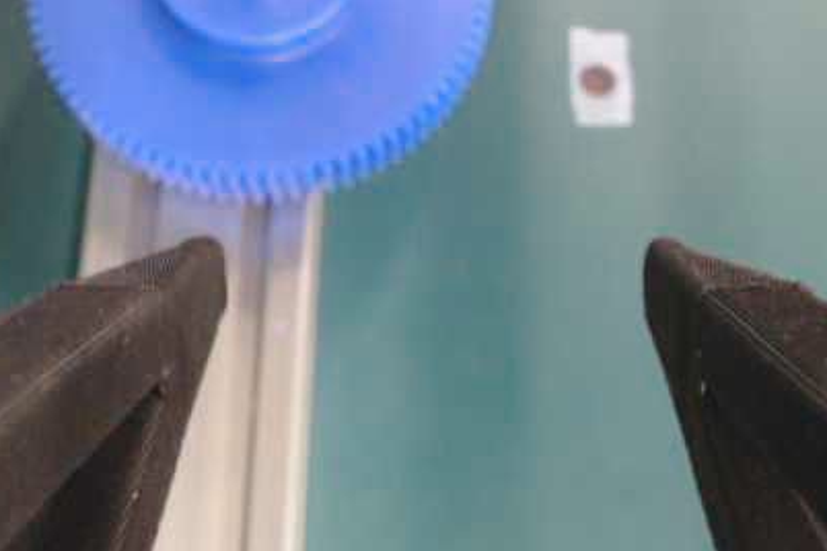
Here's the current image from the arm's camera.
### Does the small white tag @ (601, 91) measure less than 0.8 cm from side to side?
No.

